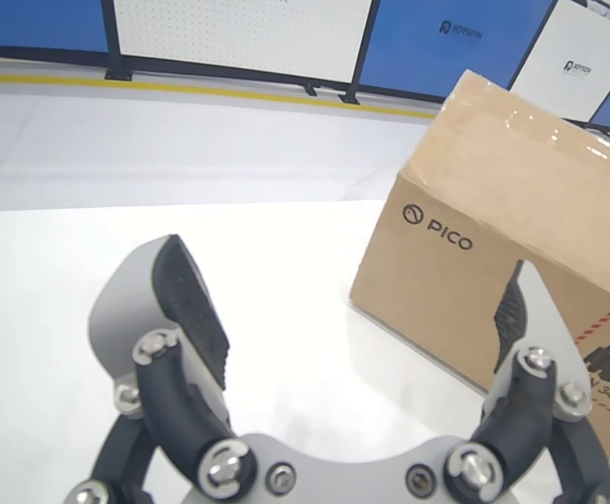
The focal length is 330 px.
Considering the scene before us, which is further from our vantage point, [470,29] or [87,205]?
[470,29]

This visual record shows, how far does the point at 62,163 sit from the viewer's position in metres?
1.45

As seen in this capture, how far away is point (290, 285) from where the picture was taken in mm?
390

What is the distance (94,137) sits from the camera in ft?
5.26

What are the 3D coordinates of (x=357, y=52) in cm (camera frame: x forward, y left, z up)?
(218.1, -34.8, 135.6)

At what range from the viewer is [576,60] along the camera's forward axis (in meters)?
2.44

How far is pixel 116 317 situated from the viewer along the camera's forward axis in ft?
0.28

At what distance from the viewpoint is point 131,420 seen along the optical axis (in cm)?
8.5

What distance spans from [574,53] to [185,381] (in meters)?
3.66

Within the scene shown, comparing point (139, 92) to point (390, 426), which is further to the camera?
point (139, 92)

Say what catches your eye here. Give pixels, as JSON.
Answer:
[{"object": "box", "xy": [563, 213]}]

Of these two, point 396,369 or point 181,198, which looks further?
point 181,198

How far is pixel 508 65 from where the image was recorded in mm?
2403

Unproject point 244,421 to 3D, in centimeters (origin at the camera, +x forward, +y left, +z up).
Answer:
(28.5, 5.0, -14.2)

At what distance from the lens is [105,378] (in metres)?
0.29

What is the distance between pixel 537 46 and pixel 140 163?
2.94 metres

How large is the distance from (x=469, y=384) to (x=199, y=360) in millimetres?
332

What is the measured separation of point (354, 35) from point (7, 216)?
7.501 ft
